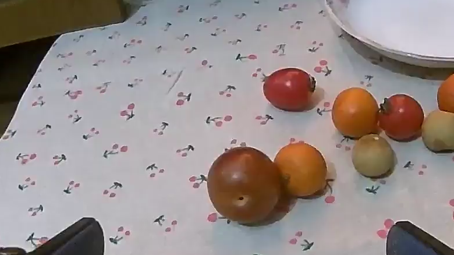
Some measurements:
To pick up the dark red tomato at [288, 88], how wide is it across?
about 35 millimeters

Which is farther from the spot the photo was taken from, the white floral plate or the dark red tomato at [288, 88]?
the white floral plate

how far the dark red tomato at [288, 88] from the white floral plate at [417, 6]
about 165 millimeters

